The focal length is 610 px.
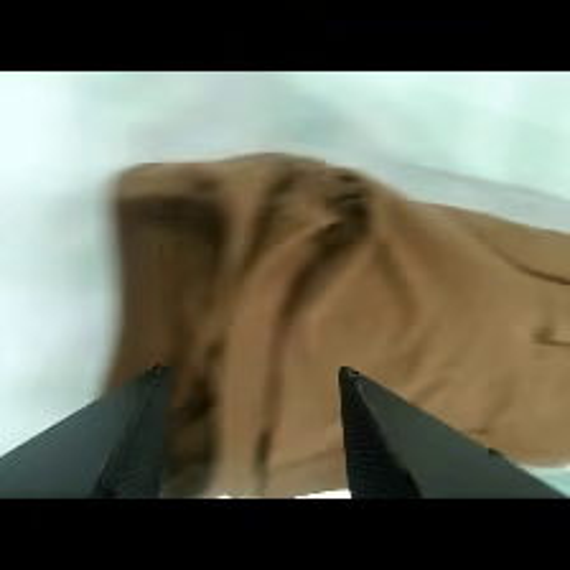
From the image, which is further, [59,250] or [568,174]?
[568,174]

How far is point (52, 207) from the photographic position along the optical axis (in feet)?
0.77

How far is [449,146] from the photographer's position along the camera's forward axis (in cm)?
32.0

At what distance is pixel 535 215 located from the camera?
1.213 feet

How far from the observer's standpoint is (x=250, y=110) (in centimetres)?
25.7

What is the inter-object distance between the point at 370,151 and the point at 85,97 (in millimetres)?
138

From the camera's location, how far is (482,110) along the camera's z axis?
0.32 m

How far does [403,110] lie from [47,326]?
0.633 feet

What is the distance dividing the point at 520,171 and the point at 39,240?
0.873 feet

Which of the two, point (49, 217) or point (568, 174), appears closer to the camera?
point (49, 217)

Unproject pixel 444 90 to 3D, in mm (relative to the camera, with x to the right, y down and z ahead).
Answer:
(89, -102, 304)

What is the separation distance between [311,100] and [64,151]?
10.9cm

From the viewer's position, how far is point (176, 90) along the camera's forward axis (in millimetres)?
238

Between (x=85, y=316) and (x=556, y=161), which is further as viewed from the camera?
(x=556, y=161)

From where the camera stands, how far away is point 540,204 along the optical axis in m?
0.37

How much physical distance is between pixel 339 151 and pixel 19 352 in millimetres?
167

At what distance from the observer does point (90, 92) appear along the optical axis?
0.733 feet

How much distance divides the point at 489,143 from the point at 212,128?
16.6cm

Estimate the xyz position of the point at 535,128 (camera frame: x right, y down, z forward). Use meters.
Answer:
(0.152, -0.094, 0.344)

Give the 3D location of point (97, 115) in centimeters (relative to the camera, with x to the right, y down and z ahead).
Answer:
(-6.3, -6.7, 22.8)

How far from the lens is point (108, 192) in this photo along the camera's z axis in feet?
0.80
